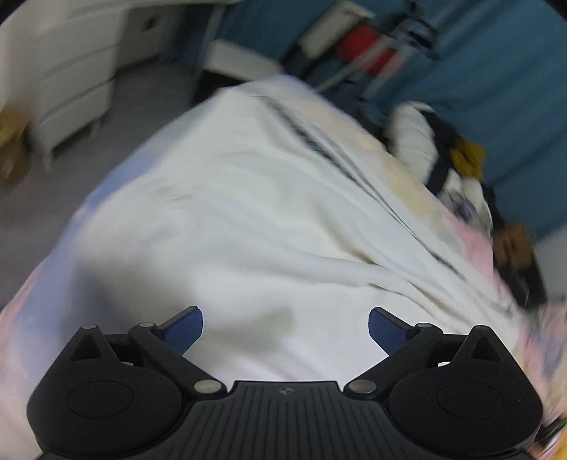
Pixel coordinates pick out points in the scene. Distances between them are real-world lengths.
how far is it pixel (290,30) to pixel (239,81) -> 62.1 centimeters
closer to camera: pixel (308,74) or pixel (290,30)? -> pixel (308,74)
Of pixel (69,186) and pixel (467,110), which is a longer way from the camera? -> pixel (467,110)
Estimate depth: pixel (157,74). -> 135.8 centimeters
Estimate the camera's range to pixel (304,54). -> 102.7 centimeters
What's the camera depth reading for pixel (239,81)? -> 100.0 centimeters
